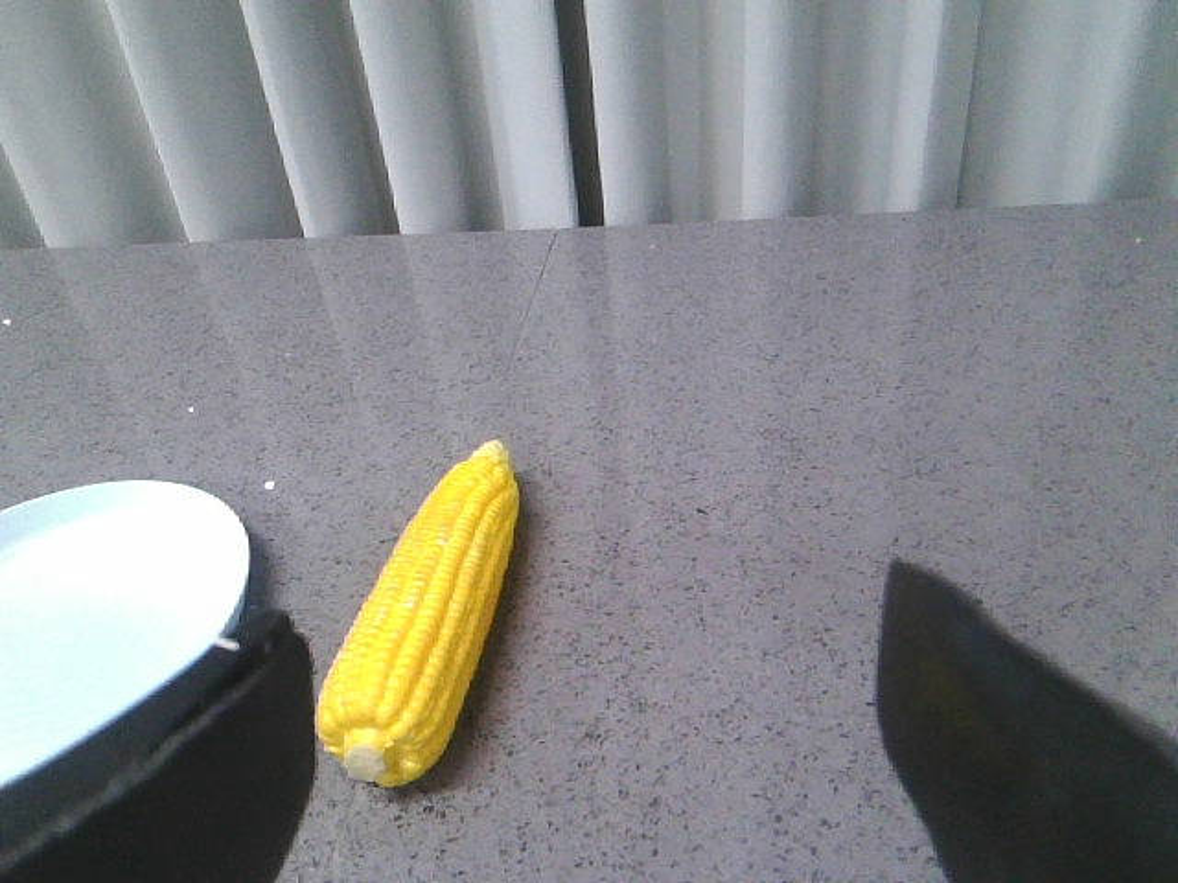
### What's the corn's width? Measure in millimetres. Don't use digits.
Forty-seven millimetres.

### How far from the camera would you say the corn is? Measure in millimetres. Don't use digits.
Three hundred fifteen millimetres.

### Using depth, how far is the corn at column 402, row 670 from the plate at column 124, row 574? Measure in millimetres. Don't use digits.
Two hundred two millimetres.

